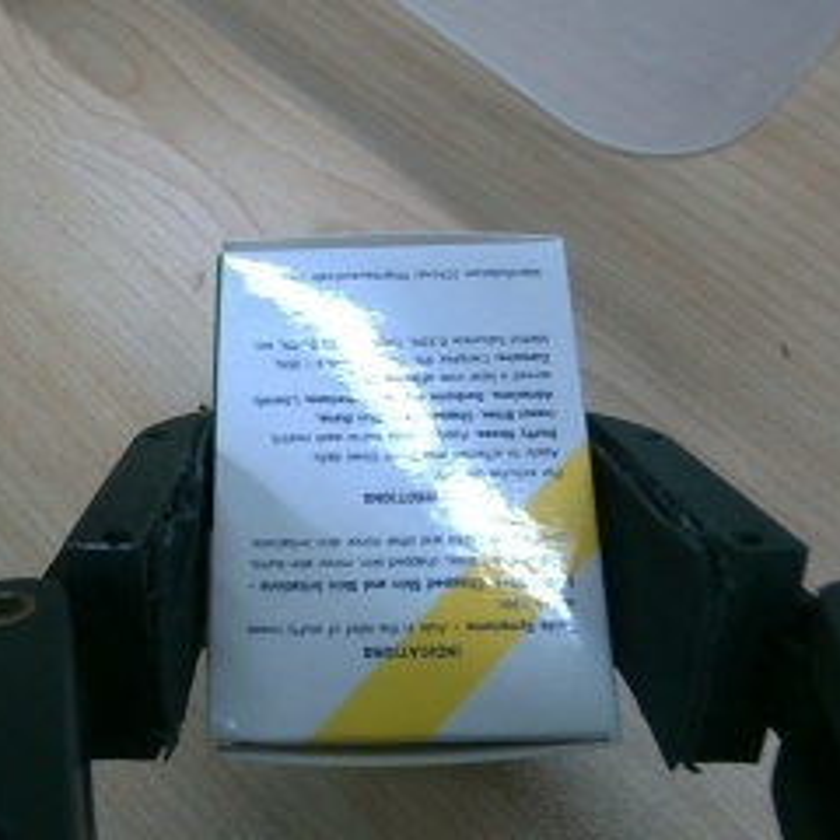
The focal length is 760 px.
For the small white carton at <407, 614> to get to the thin plastic lid, it must be dragged across the image to the right.
depth from camera, the small white carton at <407, 614> vs the thin plastic lid: closer
